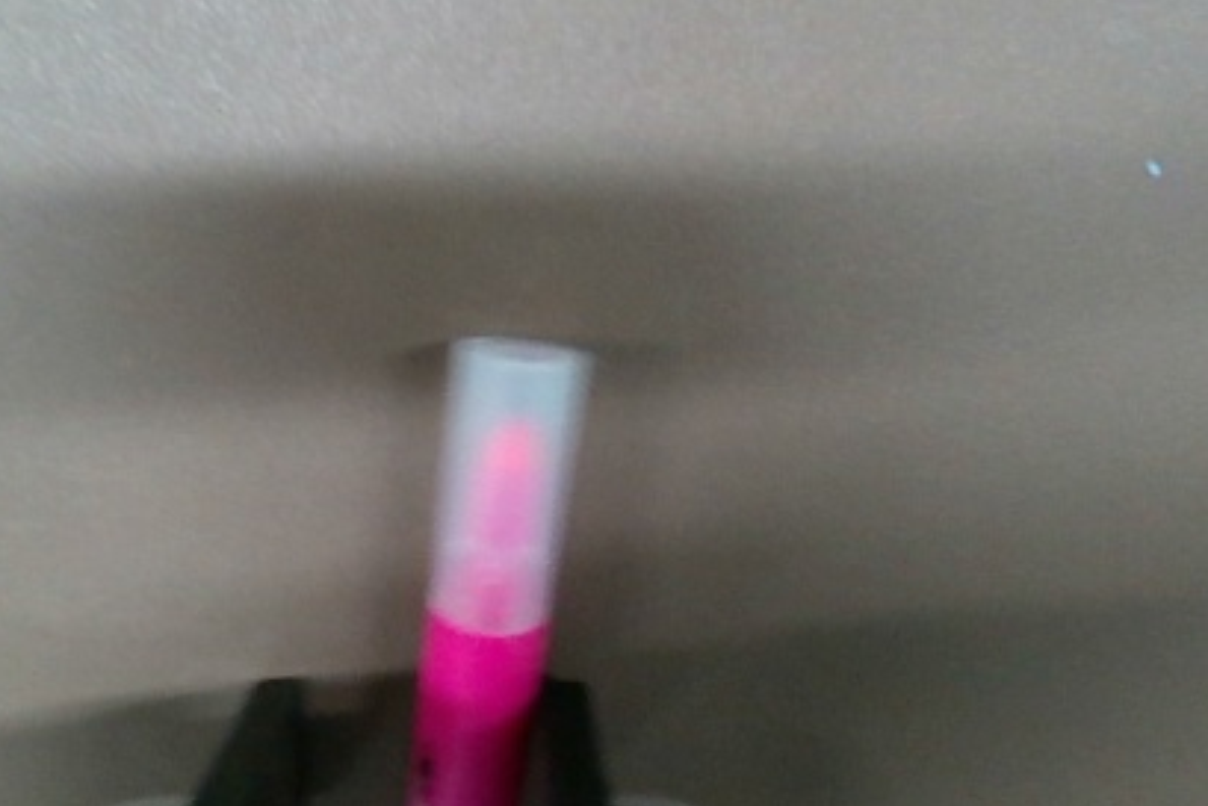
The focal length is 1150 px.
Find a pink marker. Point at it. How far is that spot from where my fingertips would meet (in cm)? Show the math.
Where the fingertips would meet: pixel (418, 749), depth ≈ 16.4 cm
Pink marker: pixel (488, 689), depth ≈ 13.5 cm
Ahead = object depth - fingertip depth = 13.5 - 16.4 = -2.9 cm
Right of the fingertips ≈ 1.0 cm
Down from the fingertips ≈ -1.8 cm
Total distance = √(ahead² + right² + down²) = √((-2.9)² + 1.0² + (-1.8)²) = 3.6 cm
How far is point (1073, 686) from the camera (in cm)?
16.3
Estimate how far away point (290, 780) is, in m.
0.15
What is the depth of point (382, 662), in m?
0.15
